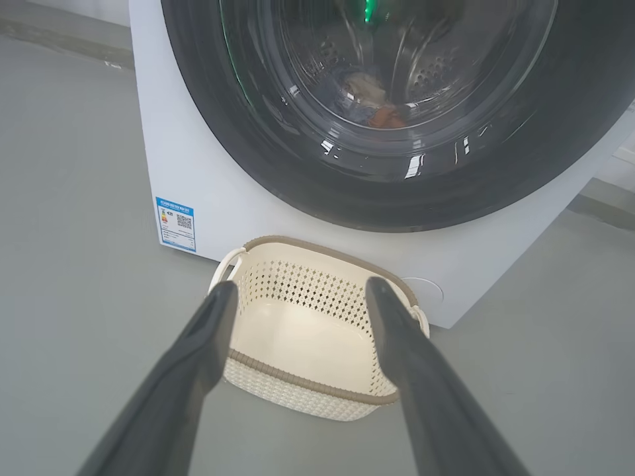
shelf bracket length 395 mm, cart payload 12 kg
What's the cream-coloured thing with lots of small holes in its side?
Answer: It's a basket with a tan rim and handles.
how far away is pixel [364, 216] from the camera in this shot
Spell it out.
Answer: four hundred fourteen millimetres
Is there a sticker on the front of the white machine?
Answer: Yes, there's a blue and white sticker near its lower left corner.
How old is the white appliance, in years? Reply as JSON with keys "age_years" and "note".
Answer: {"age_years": null, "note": "can't tell the age from the photo"}
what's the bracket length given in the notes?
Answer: 395 mm
